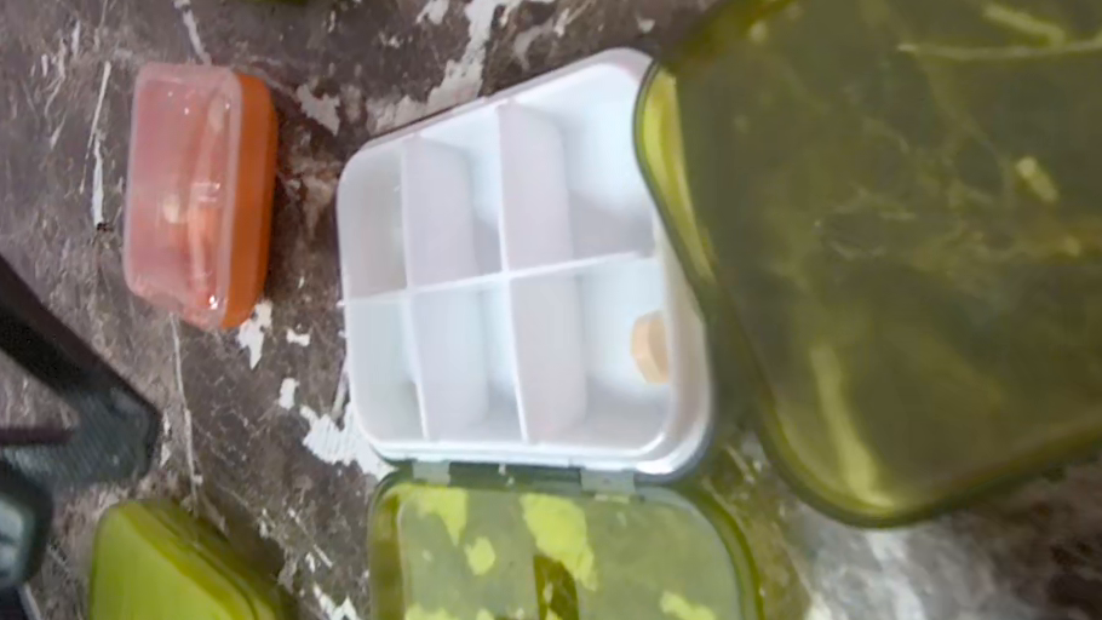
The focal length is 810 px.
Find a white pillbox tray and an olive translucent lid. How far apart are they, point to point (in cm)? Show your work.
White pillbox tray: pixel (506, 256), depth ≈ 14.7 cm
Olive translucent lid: pixel (1015, 230), depth ≈ 11.0 cm
Offset across the image ≈ 7.2 cm
Depth offset = 14.7 - 11.0 = 3.7 cm
Straight-line distance = sqrt(offset across the image^2 + depth offset^2) = sqrt(7.2^2 + 3.7^2) = 8.1 cm
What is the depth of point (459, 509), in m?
0.183
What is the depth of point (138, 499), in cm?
27.5
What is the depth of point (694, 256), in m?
0.136
